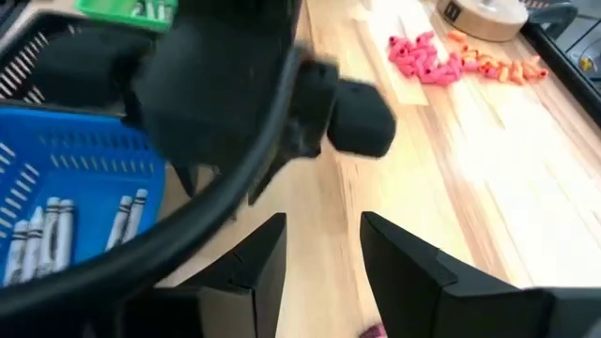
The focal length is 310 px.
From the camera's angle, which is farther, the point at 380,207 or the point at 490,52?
the point at 490,52

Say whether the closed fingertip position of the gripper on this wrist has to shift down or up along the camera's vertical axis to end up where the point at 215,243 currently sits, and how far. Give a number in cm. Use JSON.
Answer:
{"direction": "down", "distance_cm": 3.7}

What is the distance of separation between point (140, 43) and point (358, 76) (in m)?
0.267

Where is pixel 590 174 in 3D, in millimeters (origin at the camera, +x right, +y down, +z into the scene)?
(342, 4, 353)

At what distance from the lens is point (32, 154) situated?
0.217 m

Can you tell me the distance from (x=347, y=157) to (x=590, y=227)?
258 millimetres

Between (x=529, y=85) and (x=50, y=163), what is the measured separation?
57.4 centimetres

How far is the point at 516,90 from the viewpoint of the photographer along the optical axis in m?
0.424

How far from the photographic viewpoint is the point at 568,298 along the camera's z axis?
35mm

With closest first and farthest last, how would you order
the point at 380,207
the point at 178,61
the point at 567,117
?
the point at 178,61 → the point at 380,207 → the point at 567,117

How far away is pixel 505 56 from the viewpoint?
471 millimetres

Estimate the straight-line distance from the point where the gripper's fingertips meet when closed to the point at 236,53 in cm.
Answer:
7.1

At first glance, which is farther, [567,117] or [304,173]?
[567,117]

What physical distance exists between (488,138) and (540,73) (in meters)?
0.198

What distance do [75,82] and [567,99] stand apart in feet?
1.888

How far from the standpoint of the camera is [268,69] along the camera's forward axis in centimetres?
11.3

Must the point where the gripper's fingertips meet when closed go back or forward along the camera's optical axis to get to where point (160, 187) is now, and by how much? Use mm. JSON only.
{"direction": "forward", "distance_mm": 92}

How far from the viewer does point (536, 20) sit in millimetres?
514

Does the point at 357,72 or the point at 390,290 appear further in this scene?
the point at 357,72

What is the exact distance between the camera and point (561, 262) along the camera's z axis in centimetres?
27.7

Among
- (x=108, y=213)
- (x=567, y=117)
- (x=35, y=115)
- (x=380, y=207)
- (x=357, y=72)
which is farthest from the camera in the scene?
(x=567, y=117)

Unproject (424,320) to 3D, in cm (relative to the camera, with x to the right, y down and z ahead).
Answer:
(2.7, 3.2, 6.4)

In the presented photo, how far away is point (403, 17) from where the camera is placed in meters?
0.485

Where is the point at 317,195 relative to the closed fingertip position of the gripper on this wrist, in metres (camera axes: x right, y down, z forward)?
(0.007, 0.004, 0.161)

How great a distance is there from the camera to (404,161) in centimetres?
31.1

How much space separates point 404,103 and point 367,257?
0.306 meters

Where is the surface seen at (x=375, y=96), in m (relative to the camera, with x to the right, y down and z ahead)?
(0.044, -0.043, 0.176)
